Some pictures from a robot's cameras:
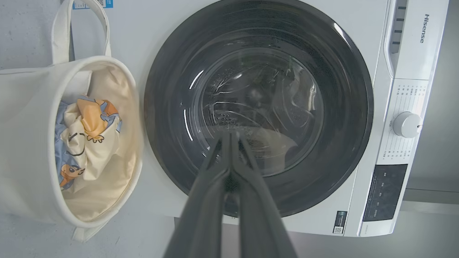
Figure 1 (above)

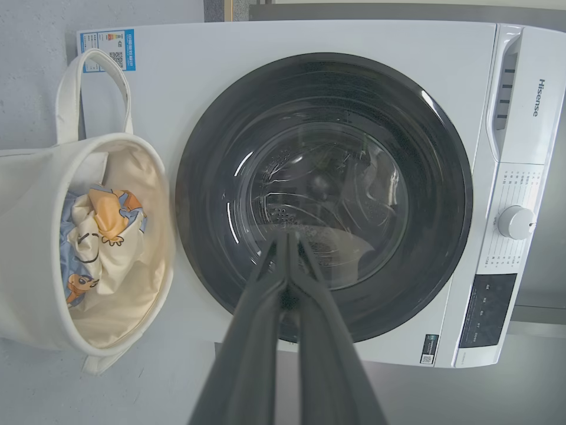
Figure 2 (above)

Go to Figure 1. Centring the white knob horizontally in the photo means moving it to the left.
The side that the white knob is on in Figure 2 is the right.
